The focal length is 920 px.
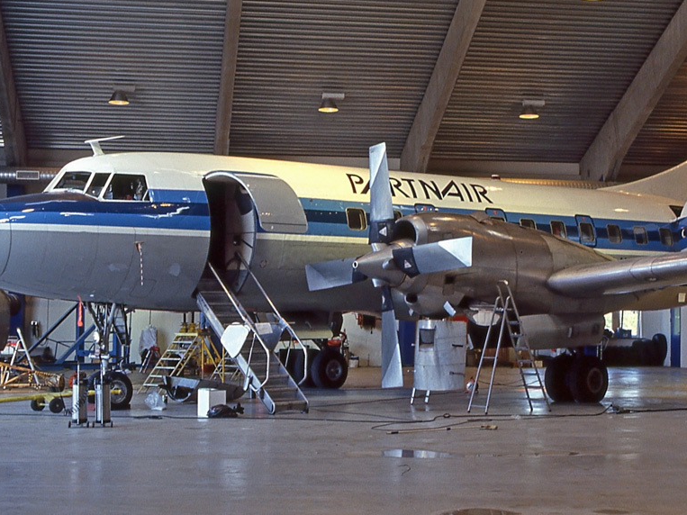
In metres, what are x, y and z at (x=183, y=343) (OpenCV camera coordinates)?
(-2.63, 1.42, 15.29)

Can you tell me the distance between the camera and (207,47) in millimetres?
23428

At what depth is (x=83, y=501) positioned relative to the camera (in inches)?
235

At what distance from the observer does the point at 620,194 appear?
18.7m

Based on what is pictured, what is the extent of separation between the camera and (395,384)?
13299mm

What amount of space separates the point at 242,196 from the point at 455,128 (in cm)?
1366

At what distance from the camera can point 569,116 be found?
27.1m

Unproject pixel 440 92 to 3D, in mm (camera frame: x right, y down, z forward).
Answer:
(2543, -4319, 24112)

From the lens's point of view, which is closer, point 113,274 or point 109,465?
point 109,465

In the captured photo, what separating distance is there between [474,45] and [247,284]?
40.3 ft

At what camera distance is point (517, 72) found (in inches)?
993

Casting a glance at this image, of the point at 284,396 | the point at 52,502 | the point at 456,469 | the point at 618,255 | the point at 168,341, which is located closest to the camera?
the point at 52,502

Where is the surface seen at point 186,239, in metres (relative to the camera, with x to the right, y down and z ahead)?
(-2.30, -0.26, 13.69)

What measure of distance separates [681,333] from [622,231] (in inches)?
492

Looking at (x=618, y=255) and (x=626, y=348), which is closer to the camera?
(x=618, y=255)

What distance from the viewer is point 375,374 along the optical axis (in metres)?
23.9

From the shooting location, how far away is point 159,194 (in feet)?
45.2

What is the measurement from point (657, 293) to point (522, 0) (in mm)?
9721

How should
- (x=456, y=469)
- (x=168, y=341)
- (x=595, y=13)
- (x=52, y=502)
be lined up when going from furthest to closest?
1. (x=168, y=341)
2. (x=595, y=13)
3. (x=456, y=469)
4. (x=52, y=502)

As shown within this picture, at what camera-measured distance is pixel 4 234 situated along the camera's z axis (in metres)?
12.6

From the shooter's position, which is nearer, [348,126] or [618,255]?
[618,255]

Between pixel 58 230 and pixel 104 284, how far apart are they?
1.10 m

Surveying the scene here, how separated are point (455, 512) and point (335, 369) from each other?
12.5m
